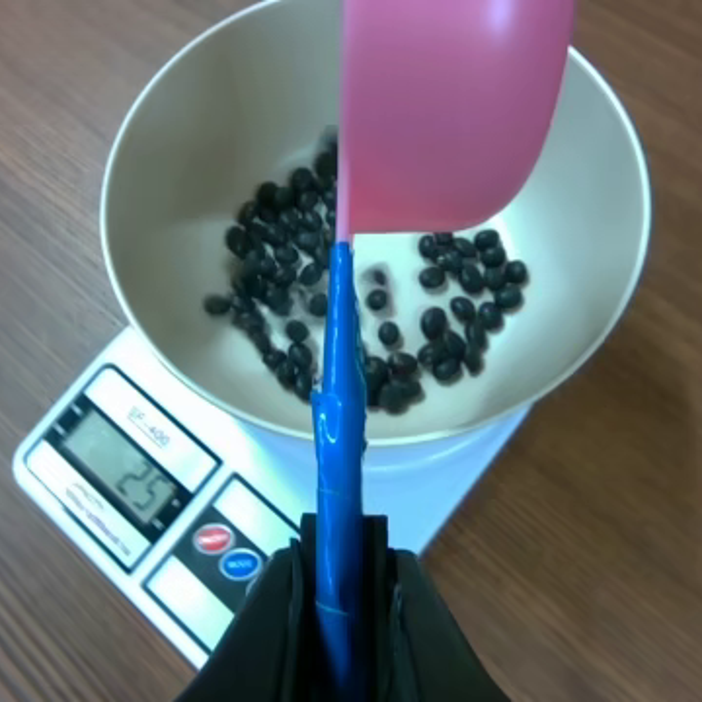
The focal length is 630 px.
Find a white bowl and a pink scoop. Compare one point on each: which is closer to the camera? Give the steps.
White bowl: pixel (231, 116), depth ≈ 24.0 cm
Pink scoop: pixel (453, 61), depth ≈ 10.6 cm
Comparison: 10.6 < 24.0
Closer to the camera: pink scoop
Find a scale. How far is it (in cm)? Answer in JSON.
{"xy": [174, 488], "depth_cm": 24.6}
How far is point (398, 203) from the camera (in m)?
0.12
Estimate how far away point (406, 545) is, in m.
0.23
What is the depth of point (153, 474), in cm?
24.9
